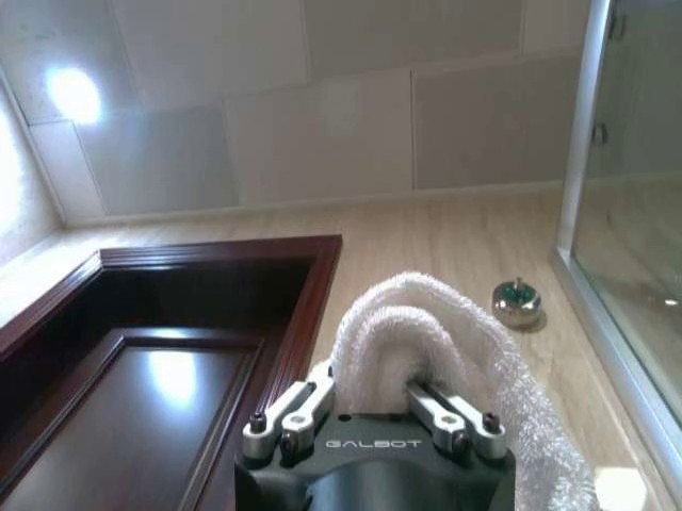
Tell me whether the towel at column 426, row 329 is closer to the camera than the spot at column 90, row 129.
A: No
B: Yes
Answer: B: Yes
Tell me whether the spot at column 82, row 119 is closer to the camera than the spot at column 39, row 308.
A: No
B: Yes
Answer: A: No
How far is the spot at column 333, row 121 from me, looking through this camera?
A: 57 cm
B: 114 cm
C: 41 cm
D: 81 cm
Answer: B: 114 cm
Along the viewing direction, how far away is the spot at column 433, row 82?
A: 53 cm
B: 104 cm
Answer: B: 104 cm
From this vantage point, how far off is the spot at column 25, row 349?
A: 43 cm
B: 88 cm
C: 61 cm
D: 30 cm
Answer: B: 88 cm
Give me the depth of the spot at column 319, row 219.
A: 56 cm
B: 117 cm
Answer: B: 117 cm
